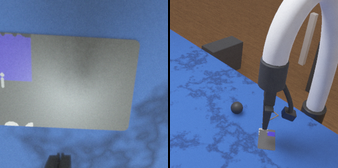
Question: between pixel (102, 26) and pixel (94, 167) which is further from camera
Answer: pixel (94, 167)

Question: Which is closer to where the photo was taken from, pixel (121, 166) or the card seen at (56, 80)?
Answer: card seen at (56, 80)

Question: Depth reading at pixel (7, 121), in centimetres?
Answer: 12.6

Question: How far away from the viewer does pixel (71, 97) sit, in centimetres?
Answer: 12.1

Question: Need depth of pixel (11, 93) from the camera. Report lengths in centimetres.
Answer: 12.0

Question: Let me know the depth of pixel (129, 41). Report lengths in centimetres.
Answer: 11.0

